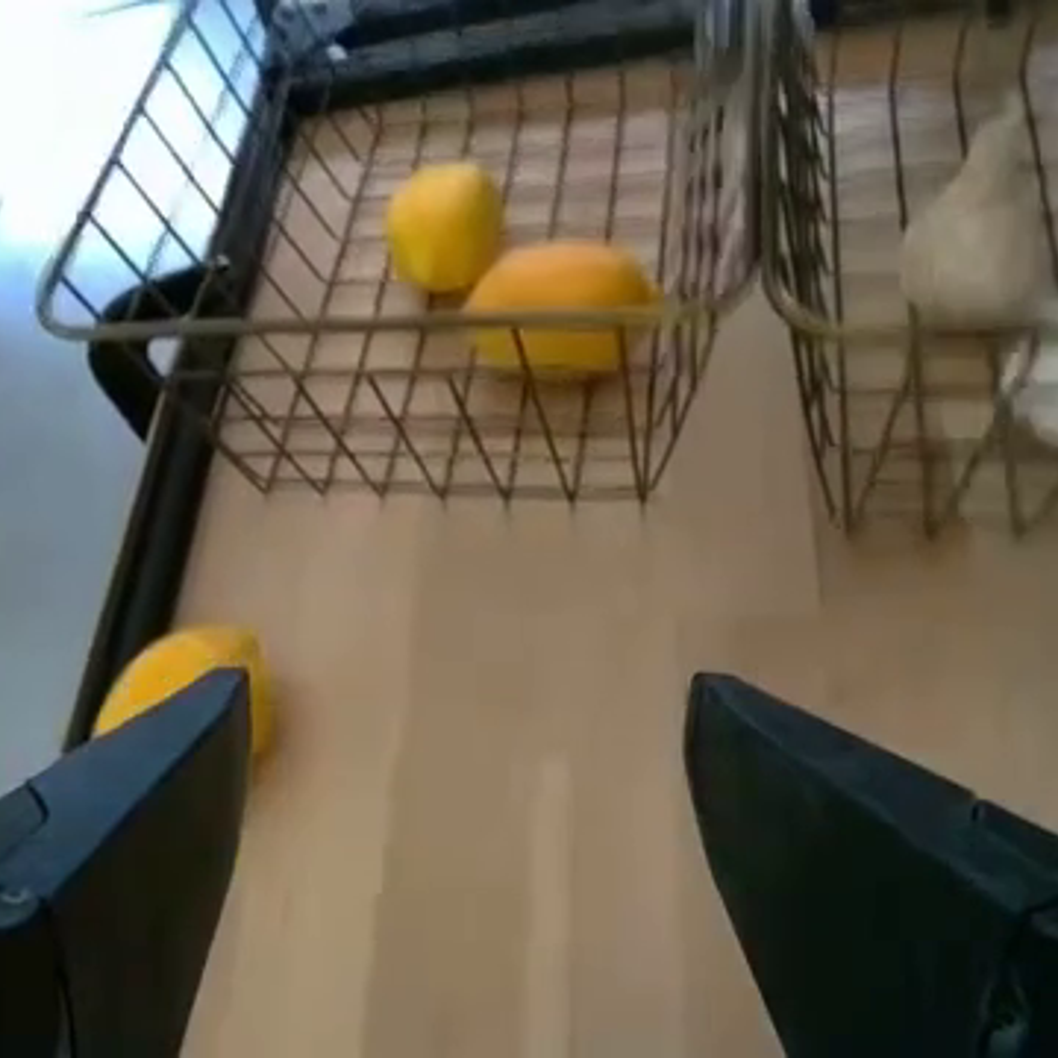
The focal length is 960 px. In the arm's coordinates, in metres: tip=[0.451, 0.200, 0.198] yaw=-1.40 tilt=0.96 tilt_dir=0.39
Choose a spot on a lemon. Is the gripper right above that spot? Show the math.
Lemon: at (445, 207)
Spot straight below the gripper: (637, 973)
Error right in the image ≈ -0.034 m
Error up in the image ≈ 0.292 m
Image right, in the arm's axes = (cos(yaw), sin(yaw)) = (cos(-1.40), sin(-1.40)) = (0.170, -0.985)
Image up, in the arm's axes = (-sin(yaw), cos(yaw)) = (0.985, 0.170)
Move = error right * image right + error up * image up = -0.034 * (0.170, -0.985) + 0.292 * (0.985, 0.170) = (0.282, 0.083) m
Goal = tip + move = (0.451, 0.200) + (0.282, 0.083) = (0.733, 0.283) m
Distance to move = sqrt(0.282^2 + 0.083^2) = 0.294 m
Lined up (within 0.02 m)? 0.294 >= 0.02, so no
